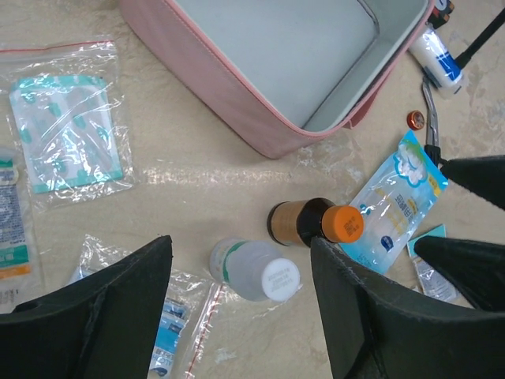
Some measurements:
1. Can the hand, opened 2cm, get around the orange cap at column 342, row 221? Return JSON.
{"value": false}
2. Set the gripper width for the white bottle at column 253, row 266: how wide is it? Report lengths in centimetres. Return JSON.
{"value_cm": 4.3}
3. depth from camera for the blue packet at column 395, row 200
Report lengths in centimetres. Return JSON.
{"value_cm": 36.5}
